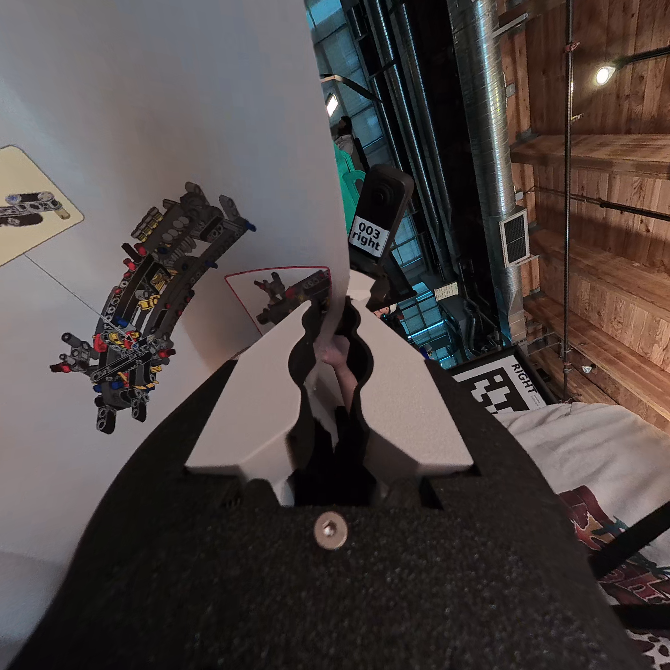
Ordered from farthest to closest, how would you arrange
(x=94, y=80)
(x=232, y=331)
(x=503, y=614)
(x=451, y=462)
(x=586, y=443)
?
(x=586, y=443) → (x=232, y=331) → (x=94, y=80) → (x=451, y=462) → (x=503, y=614)

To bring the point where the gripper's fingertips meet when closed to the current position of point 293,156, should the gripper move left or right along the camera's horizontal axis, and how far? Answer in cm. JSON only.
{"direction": "left", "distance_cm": 1.8}

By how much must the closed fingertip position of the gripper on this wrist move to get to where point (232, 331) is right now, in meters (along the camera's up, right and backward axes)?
(-0.012, -0.076, -0.055)

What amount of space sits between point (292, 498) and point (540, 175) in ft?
16.402

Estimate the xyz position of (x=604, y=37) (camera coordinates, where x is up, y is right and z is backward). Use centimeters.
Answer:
(249.1, 225.7, -235.7)

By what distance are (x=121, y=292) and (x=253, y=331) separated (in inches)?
3.11

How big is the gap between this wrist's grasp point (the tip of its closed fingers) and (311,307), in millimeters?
29

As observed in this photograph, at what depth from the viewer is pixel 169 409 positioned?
0.163m

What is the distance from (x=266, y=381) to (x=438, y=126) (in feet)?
20.216

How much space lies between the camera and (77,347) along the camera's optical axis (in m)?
0.131

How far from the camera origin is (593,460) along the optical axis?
1.186 feet

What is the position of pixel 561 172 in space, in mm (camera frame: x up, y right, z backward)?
(1941, 2710, -3366)

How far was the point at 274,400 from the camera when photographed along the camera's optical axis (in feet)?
0.265

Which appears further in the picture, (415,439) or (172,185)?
(172,185)

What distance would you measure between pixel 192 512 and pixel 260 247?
130 mm

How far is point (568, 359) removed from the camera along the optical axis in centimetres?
442.0

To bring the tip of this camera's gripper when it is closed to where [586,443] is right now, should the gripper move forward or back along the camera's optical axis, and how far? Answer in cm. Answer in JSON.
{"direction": "forward", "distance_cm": 23.1}

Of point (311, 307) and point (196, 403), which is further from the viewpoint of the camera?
point (311, 307)

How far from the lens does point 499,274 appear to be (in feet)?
13.795

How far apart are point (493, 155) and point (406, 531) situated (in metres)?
4.106

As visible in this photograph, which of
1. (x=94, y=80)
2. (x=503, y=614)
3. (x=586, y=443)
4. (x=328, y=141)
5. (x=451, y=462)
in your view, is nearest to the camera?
(x=503, y=614)

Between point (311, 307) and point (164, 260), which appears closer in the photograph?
point (311, 307)

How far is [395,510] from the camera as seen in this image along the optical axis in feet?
0.173

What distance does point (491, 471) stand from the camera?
63 millimetres

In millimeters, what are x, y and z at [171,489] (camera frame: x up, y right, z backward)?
(-33, -34, -59)

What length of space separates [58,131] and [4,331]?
11.2cm

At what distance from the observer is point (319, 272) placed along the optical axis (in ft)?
0.485
